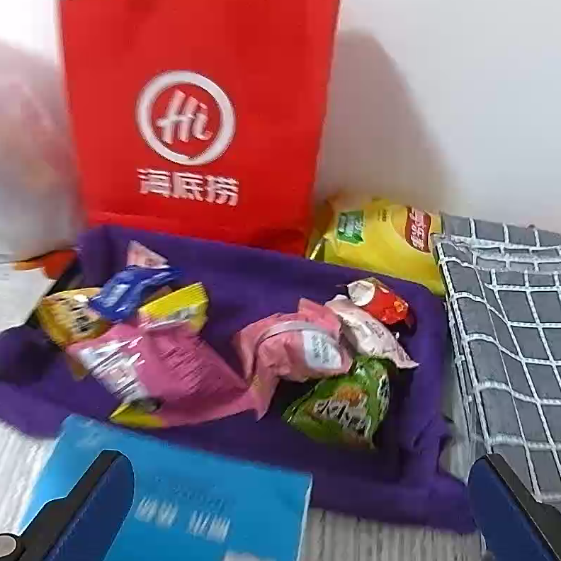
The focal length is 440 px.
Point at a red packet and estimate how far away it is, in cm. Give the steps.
Location: (381, 300)
Edges: (355, 282), (410, 324)
Apparent span = sqrt((410 - 355)^2 + (324 - 282)^2) = 69 px
Physical span ≈ 5.6 cm
Distance from the camera = focal length * physical span / apparent span = 440 * 5.6 / 69 = 35.7 cm
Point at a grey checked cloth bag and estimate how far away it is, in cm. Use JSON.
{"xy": [541, 349], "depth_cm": 36.2}
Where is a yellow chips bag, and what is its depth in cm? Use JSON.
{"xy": [377, 236], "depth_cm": 41.5}
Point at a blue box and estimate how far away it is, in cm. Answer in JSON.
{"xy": [178, 527], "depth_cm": 20.2}
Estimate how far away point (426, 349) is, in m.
0.34
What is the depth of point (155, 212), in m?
0.39
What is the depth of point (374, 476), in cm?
29.1
